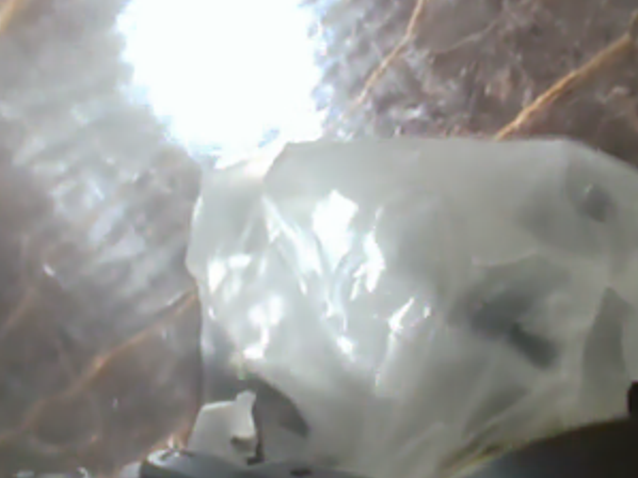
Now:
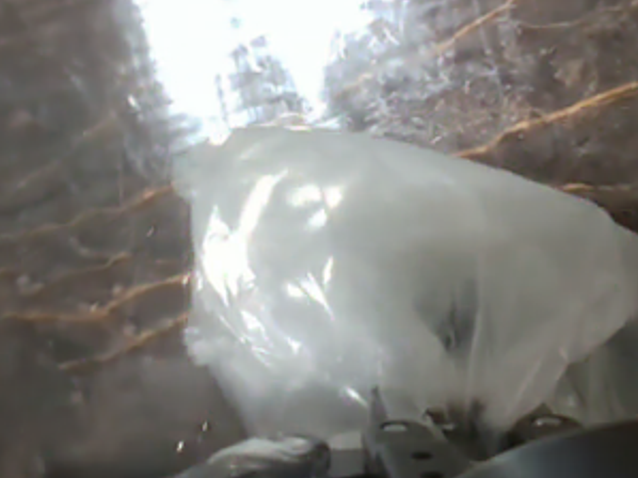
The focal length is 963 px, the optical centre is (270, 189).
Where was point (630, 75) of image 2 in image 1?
[565, 66]
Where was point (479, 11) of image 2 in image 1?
[381, 53]
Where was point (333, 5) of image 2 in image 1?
[226, 97]
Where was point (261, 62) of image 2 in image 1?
[170, 181]
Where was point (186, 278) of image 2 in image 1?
[169, 441]
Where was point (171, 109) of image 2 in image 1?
[94, 264]
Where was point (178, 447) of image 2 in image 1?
out of view
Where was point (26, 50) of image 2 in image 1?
out of view
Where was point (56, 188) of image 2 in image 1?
out of view
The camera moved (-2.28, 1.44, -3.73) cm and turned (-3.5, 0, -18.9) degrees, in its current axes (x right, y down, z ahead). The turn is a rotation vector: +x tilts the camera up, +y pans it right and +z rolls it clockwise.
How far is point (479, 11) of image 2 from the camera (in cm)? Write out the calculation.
Same point in image 1: (381, 53)
Lens distortion: small
With the camera's turn undone = (381, 53) rotated by (3.5, 0, 18.9) degrees = (430, 37)
Shift in x = 430 - 479 = -49 px
Pixels from centre = 430 - 270 = 160 px
Depth = (focal length * move right - pixels from centre * move ahead) / shift = (963 * (-2.28) - 160 * (-3.73)) / (-49) = (-2195.64 - (-596.8)) / (-49) = -1598.84 / (-49) = 32.6 cm
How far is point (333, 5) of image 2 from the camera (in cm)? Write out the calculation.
Same point in image 1: (226, 97)
Lens distortion: small
With the camera's turn undone = (226, 97) rotated by (3.5, 0, 18.9) degrees = (268, 29)
Shift in x = 268 - 333 = -65 px
Pixels from centre = 268 - 270 = -2 px
Depth = (focal length * move right - pixels from centre * move ahead) / shift = (963 * (-2.28) - (-2) * (-3.73)) / (-65) = (-2195.64 - 7.46) / (-65) = -2203.1 / (-65) = 33.9 cm
